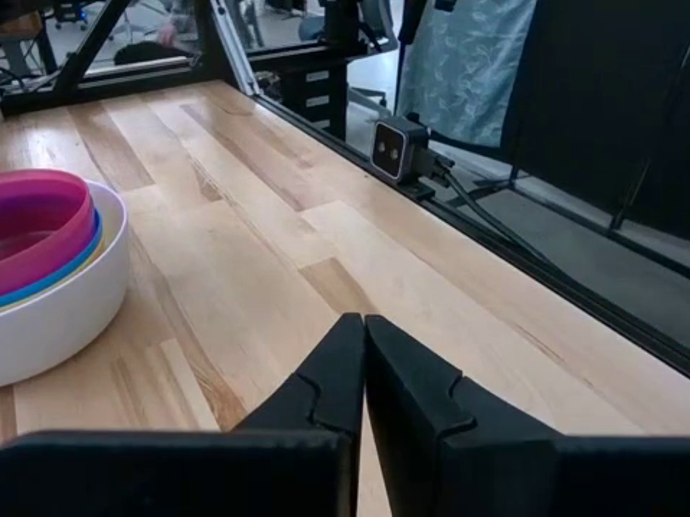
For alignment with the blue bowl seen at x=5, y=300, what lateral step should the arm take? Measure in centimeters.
left: 16.8 centimeters
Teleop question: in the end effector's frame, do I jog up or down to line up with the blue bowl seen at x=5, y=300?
down
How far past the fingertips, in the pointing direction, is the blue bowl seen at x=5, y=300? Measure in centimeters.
11.3 centimeters
